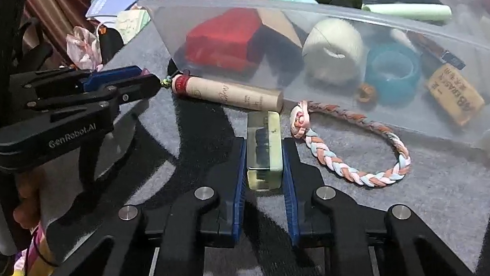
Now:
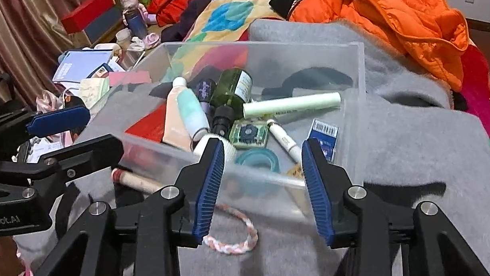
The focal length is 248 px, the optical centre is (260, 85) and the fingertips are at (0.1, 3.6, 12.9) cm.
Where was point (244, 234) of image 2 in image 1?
[387, 156]
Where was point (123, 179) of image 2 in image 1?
[191, 87]
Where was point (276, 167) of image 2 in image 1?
[416, 71]
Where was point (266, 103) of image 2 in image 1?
[378, 6]
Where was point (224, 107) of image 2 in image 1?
out of view
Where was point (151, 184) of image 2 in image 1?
[243, 89]
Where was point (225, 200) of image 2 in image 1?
[355, 110]
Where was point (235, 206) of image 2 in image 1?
[370, 118]
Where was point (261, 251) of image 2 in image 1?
[412, 180]
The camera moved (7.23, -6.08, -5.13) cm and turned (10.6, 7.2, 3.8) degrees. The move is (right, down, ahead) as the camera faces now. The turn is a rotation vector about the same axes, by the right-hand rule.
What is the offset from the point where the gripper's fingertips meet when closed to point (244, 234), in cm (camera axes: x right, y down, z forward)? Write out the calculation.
Same point in image 1: (387, 156)
Lens distortion: too large to triangulate
Depth ~ 17.2 cm
Right of the camera ~ -1.2 cm
Down from the camera ~ 11.9 cm
Offset = (right, down, depth) - fingertips = (-1.2, 11.9, 17.2) - (0.1, 3.6, 12.9) = (-1.3, 8.3, 4.3) cm
Between the fingers? no
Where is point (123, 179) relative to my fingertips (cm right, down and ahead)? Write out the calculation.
Same point in image 1: (191, 87)
Lens distortion: too large to triangulate
Depth ~ 21.2 cm
Right of the camera ~ -14.0 cm
Down from the camera ~ 9.6 cm
Offset = (right, down, depth) - fingertips = (-14.0, 9.6, 21.2) - (0.1, 3.6, 12.9) = (-14.1, 6.0, 8.3) cm
Between the fingers? no
